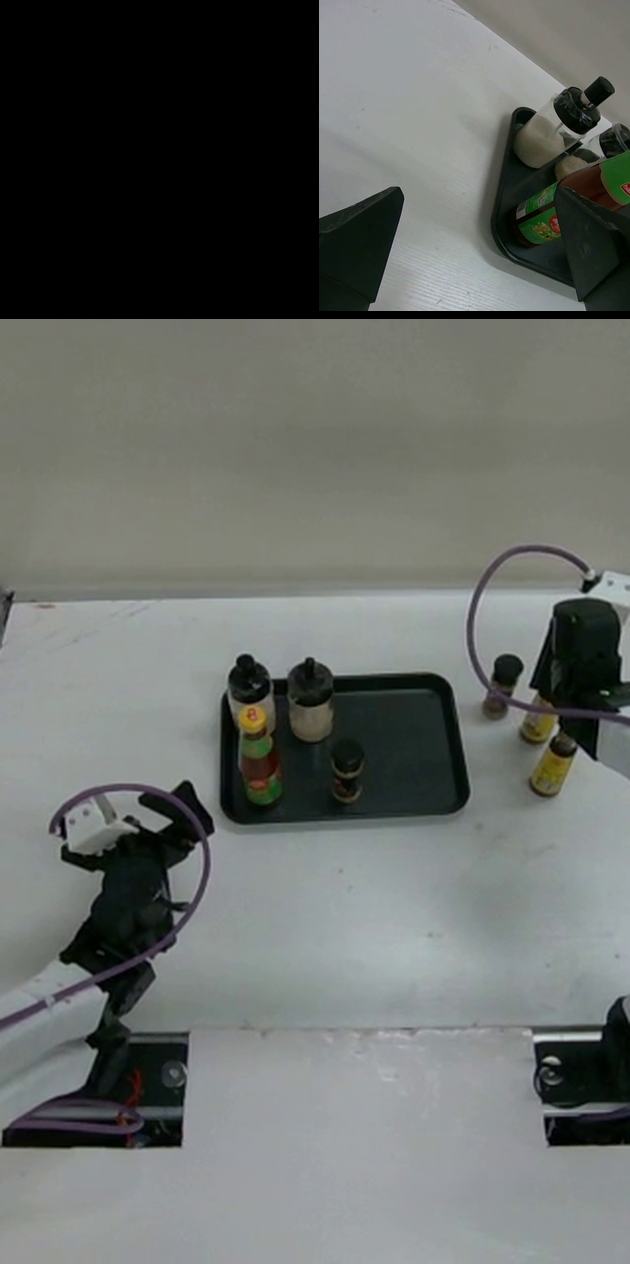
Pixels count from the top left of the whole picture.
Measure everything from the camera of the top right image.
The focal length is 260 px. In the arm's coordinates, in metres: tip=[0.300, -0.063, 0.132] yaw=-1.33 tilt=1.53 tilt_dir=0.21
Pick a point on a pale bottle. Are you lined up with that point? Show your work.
Pale bottle: at (547, 130)
Where the gripper would land if it went straight down: (407, 250)
Gap right in the picture ≈ 0.125 m
Gap up in the picture ≈ 0.148 m
Picture right, in the arm's axes = (cos(yaw), sin(yaw)) = (cos(-1.33), sin(-1.33)) = (0.238, -0.971)
Picture up, in the arm's axes = (-sin(yaw), cos(yaw)) = (0.971, 0.238)
Move = gap right * picture right + gap up * picture up = 0.125 * (0.238, -0.971) + 0.148 * (0.971, 0.238) = (0.173, -0.086) m
New position = tip + move = (0.300, -0.063) + (0.173, -0.086) = (0.473, -0.149) m
Length of the move = sqrt(0.173^2 + (-0.086)^2) = 0.193 m
Lined up (within 0.02 m)? 0.193 >= 0.02, so no
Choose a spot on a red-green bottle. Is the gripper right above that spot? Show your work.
Red-green bottle: at (590, 187)
Where the gripper would land if it went straight down: (407, 250)
Gap right in the picture ≈ 0.111 m
Gap up in the picture ≈ 0.039 m
Picture right, in the arm's axes = (cos(yaw), sin(yaw)) = (cos(-1.33), sin(-1.33)) = (0.238, -0.971)
Picture up, in the arm's axes = (-sin(yaw), cos(yaw)) = (0.971, 0.238)
Move = gap right * picture right + gap up * picture up = 0.111 * (0.238, -0.971) + 0.039 * (0.971, 0.238) = (0.064, -0.098) m
New position = tip + move = (0.300, -0.063) + (0.064, -0.098) = (0.364, -0.161) m
Length of the move = sqrt(0.064^2 + (-0.098)^2) = 0.117 m
Lined up (within 0.02 m)? 0.117 >= 0.02, so no
